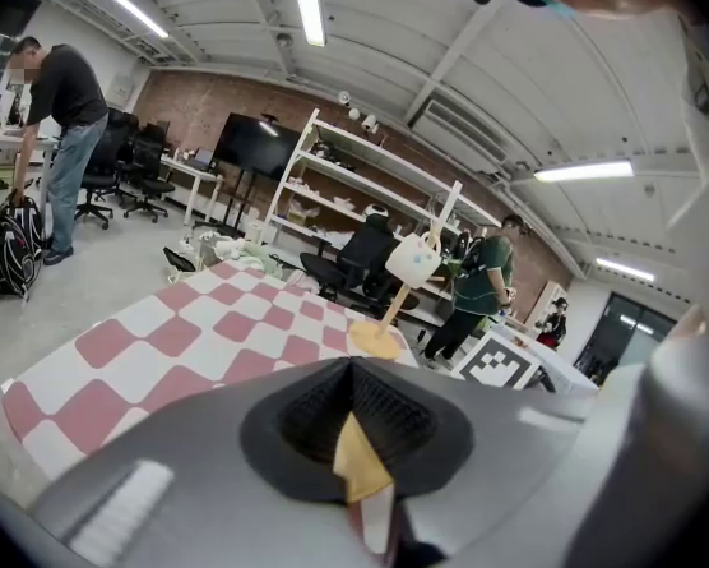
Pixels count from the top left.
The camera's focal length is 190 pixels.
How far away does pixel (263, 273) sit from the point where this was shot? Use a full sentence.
The distance from the camera to pixel (263, 273) is 0.57 m.

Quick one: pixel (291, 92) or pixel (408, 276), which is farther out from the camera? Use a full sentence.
Comparing pixel (291, 92) and pixel (408, 276), the more distant object is pixel (291, 92).

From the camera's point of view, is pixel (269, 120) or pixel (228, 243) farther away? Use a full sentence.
Of pixel (228, 243) and pixel (269, 120), the more remote from the camera is pixel (269, 120).

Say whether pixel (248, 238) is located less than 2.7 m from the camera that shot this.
Yes.

